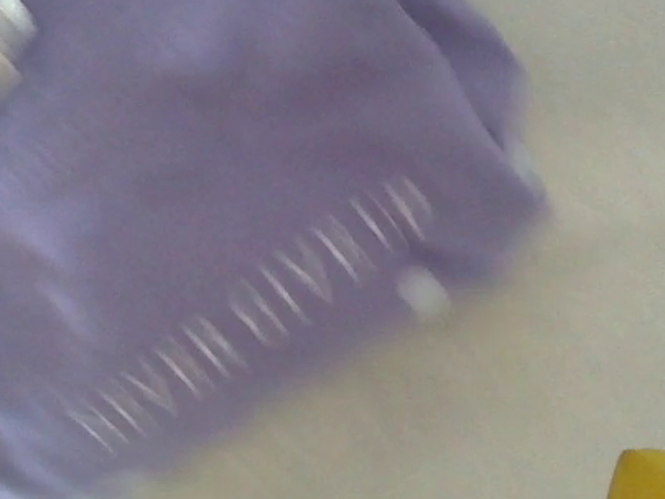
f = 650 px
Estimate how far from the lens the spot at (x=489, y=178) is. [centimetres] Just the number.
=> 20.4
How much distance separates the camera from the spot at (x=627, y=73)? [centimetres] Just the number.
=> 19.8
Depth estimate for the spot at (x=379, y=221), please. [centimetres] Just the number.
=> 20.4
Give the depth of the spot at (x=575, y=129) relative to the camera. [centimetres] Just the number.
=> 20.0
Can you tell how far the spot at (x=168, y=364) is from the camera? [centimetres] Just the number.
=> 20.7
Less than 30 cm between the lens and the spot at (x=525, y=242)? Answer yes or no.
=> yes
